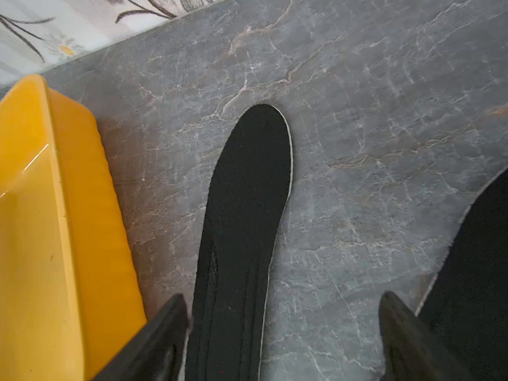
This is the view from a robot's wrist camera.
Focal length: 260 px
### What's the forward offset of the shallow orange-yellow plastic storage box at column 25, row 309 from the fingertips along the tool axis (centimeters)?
Estimated 14 cm.

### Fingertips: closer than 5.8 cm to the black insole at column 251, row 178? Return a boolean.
false

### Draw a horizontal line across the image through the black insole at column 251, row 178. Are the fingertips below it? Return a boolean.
True.

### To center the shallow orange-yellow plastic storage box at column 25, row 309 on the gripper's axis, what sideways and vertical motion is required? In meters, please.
It's 0.30 m to the left and 0.20 m down.

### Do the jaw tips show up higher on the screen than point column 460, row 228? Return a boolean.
False.

